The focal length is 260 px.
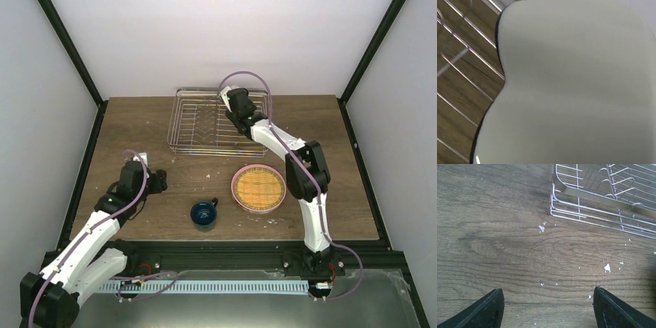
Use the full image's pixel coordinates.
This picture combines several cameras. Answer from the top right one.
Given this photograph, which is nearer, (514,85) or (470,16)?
(514,85)

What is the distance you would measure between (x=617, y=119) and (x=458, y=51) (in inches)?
9.39

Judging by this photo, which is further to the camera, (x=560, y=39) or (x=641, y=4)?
(x=641, y=4)

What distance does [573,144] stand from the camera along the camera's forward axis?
64mm

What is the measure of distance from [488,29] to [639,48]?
255 millimetres

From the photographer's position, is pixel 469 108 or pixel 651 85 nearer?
pixel 651 85

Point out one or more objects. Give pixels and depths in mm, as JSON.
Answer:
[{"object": "white scalloped bowl", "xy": [574, 144], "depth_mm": 64}]

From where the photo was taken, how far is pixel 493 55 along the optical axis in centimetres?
29.7

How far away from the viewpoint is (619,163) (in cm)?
6.2

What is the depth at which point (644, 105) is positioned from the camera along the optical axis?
6.5 cm

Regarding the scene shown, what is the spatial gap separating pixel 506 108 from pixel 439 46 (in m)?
0.22

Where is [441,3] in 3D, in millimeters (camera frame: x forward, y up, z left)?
(285, 81, 108)

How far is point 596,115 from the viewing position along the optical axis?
65mm

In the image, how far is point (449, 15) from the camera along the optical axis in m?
0.28

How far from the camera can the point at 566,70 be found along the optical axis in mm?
69

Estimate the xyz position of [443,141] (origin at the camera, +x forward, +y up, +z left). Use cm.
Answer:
(23.2, -5.3, 9.1)

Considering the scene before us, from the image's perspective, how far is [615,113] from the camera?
0.07m

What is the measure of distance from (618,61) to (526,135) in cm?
3.2
